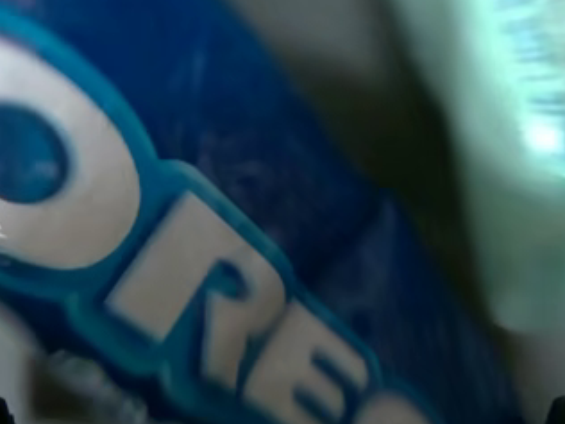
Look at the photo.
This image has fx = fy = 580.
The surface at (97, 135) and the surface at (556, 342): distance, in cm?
8.4cm
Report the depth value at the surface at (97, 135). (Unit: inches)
2.8in
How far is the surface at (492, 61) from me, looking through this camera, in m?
0.064m
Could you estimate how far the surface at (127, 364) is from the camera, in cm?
7.0cm
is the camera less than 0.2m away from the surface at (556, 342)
Yes
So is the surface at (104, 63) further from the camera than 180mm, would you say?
No
